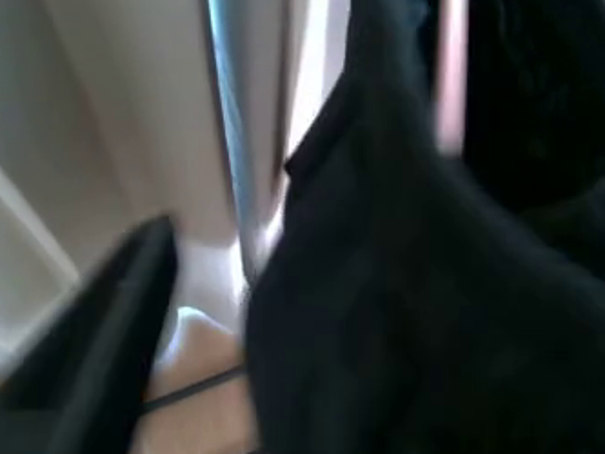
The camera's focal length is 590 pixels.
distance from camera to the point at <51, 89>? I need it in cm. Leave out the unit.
56.2
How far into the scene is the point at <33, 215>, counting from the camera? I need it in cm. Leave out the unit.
72.0
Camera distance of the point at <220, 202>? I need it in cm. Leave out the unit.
81.4
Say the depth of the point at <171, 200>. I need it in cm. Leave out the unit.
82.3
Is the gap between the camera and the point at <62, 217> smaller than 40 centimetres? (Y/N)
N
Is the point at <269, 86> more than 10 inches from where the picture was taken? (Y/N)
Y
